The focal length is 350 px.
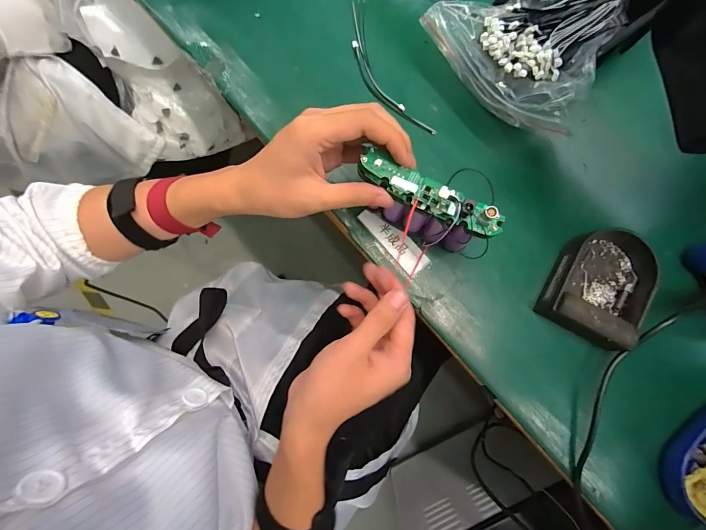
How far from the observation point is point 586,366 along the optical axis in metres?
0.33

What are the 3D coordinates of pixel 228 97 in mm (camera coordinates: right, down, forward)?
(-134, -181, 376)

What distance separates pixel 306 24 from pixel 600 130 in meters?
0.34

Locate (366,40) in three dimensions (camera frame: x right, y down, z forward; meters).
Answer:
(0.015, -0.248, 0.384)

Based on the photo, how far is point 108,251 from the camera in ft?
1.12

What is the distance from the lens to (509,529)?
59.6 cm

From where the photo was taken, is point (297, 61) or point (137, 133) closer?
point (297, 61)

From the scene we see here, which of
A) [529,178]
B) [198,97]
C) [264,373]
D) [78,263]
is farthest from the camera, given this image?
[198,97]

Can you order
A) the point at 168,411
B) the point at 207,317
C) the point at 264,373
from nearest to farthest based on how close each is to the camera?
the point at 168,411 → the point at 264,373 → the point at 207,317

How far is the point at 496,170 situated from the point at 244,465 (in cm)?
37.4

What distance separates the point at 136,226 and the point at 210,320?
21.3 cm

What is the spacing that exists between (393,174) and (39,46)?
2.093 ft

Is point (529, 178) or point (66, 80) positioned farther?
point (66, 80)

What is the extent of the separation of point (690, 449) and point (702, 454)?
0.95 inches

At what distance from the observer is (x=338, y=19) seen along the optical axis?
0.38 meters

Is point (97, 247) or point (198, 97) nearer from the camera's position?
point (97, 247)

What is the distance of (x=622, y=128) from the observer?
1.228ft

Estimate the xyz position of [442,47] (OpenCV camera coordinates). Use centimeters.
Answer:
(8.4, -20.4, 32.6)

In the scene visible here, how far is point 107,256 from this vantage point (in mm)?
343

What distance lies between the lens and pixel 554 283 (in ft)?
1.06

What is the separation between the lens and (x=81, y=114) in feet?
1.81

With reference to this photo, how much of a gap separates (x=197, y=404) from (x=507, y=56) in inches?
15.83

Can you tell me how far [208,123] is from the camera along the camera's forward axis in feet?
1.93
